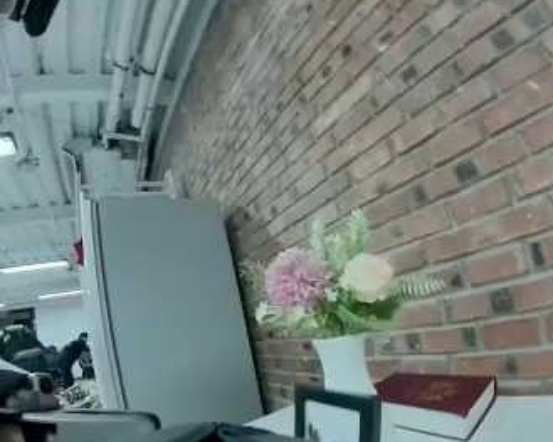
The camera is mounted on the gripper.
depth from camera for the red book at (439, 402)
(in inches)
approx. 12.7 in
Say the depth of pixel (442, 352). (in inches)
approx. 17.8 in
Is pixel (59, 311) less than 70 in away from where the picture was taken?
no
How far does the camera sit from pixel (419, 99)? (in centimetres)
approx. 52.9 cm
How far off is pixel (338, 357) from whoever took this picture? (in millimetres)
approx. 246 mm
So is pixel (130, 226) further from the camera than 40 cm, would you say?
yes
